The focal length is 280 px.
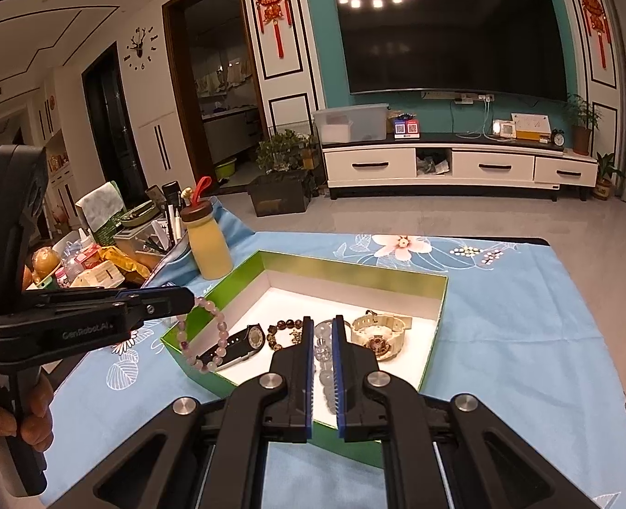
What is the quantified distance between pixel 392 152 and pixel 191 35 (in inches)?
135.56

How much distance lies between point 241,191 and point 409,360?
2.57m

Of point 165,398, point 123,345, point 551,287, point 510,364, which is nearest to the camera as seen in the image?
point 510,364

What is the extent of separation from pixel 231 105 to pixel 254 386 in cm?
441.6

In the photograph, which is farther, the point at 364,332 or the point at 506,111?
the point at 506,111

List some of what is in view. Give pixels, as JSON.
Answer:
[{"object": "pink bead bracelet", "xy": [207, 336]}]

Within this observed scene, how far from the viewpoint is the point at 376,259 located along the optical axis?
48.0 centimetres

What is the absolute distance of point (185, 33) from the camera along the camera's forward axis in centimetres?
196.8

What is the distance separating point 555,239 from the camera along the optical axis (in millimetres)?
1125

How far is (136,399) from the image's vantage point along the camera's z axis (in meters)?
0.29

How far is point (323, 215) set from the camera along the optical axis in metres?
1.80

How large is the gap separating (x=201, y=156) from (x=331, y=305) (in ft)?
8.87

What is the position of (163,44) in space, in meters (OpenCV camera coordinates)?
(-1.453, -1.976, 1.859)

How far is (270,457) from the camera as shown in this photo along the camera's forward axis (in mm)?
221

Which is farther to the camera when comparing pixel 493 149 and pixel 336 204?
pixel 336 204

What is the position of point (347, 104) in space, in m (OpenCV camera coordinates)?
(0.245, -1.096, 1.866)

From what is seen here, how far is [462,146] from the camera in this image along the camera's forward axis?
1.49m

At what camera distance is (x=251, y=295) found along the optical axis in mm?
422
